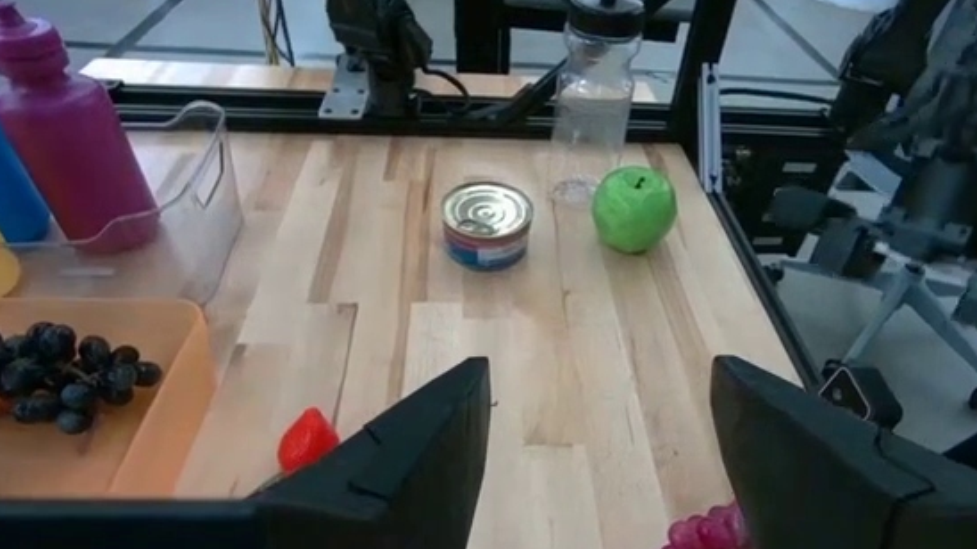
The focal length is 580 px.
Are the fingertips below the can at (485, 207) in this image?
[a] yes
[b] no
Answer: a
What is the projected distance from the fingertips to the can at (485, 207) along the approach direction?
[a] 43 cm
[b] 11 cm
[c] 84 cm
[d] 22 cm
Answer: a
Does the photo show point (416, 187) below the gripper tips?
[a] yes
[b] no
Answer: b
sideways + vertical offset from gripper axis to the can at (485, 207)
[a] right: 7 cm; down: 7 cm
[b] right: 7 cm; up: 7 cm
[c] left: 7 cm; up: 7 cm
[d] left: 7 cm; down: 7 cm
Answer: d
